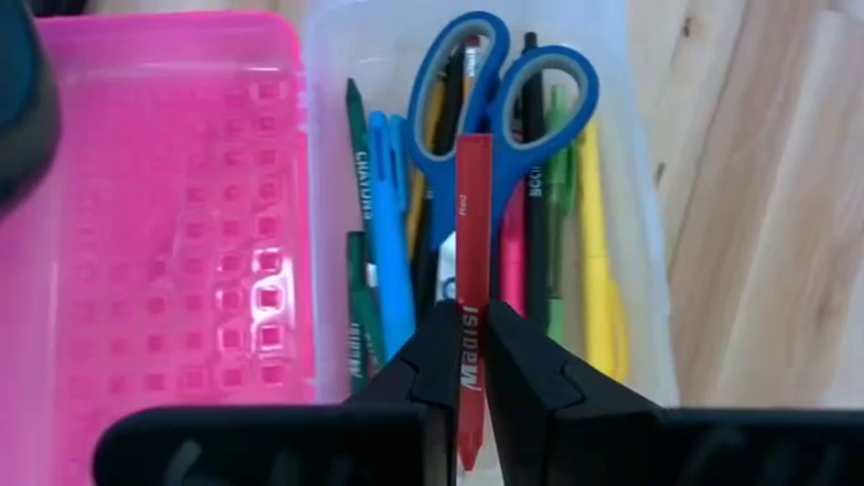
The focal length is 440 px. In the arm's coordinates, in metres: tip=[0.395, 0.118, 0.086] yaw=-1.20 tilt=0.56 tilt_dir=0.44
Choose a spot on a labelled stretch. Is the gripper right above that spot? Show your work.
Labelled stretch: at (471, 286)
Spot straight below the gripper: (467, 331)
Offset right in the picture: about -0.002 m
Offset up in the picture: about 0.007 m
Picture right, in the arm's axes = (cos(yaw), sin(yaw)) = (cos(-1.20), sin(-1.20)) = (0.362, -0.932)
Picture up, in the arm's axes = (-sin(yaw), cos(yaw)) = (0.932, 0.362)
Move = offset right * picture right + offset up * picture up = -0.002 * (0.362, -0.932) + 0.007 * (0.932, 0.362) = (0.006, 0.004) m
Target = tip + move = (0.395, 0.118) + (0.006, 0.004) = (0.401, 0.122) m
Length of the move = sqrt(0.006^2 + 0.004^2) = 0.007 m
Lined up (within 0.02 m)? 0.007 < 0.02, so yes
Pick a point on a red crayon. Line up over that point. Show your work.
Red crayon: at (471, 203)
Spot straight below the gripper: (467, 331)
Offset right in the picture: about -0.002 m
Offset up in the picture: about 0.023 m
Picture right, in the arm's axes = (cos(yaw), sin(yaw)) = (cos(-1.20), sin(-1.20)) = (0.362, -0.932)
Picture up, in the arm's axes = (-sin(yaw), cos(yaw)) = (0.932, 0.362)
Move = offset right * picture right + offset up * picture up = -0.002 * (0.362, -0.932) + 0.023 * (0.932, 0.362) = (0.021, 0.010) m
Target = tip + move = (0.395, 0.118) + (0.021, 0.010) = (0.416, 0.128) m
Length of the move = sqrt(0.021^2 + 0.010^2) = 0.023 m
Lined up to begin with (within 0.02 m)? 0.023 >= 0.02, so no
